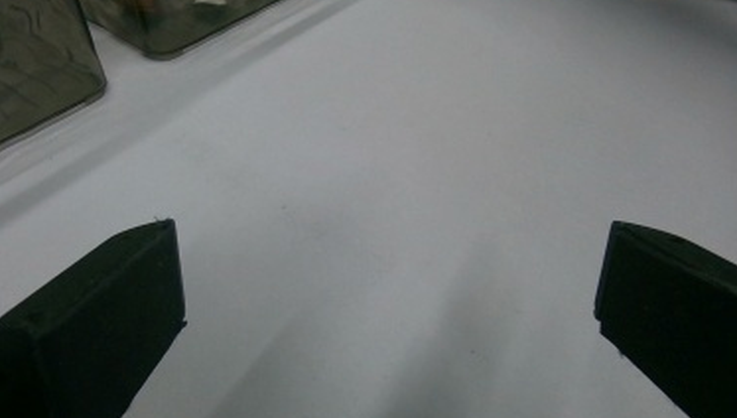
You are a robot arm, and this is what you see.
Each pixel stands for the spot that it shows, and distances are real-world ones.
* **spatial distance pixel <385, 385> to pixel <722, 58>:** 333 millimeters
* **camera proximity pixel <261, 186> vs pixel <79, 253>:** Pixel <79, 253>
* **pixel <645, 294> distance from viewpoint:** 79 millimeters
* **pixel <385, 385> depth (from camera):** 124 millimeters
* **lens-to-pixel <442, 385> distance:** 127 millimeters
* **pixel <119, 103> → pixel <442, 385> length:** 169 millimeters
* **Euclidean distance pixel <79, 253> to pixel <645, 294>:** 153 millimeters
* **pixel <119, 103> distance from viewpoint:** 177 millimeters
